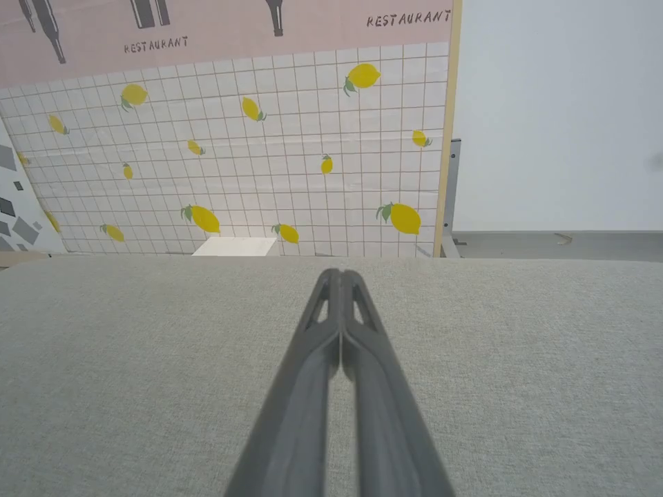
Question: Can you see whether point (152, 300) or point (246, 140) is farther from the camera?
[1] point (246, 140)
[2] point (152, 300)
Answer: 1

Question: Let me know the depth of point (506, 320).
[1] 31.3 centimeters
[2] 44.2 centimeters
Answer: 1

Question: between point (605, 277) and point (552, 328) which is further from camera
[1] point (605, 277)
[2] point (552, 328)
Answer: 1

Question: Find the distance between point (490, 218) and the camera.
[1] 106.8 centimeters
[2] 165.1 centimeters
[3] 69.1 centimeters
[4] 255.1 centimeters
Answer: 1

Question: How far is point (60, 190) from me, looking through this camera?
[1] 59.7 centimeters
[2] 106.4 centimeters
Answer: 2

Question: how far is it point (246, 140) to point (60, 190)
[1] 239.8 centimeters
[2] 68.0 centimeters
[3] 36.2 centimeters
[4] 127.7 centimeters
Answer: 2

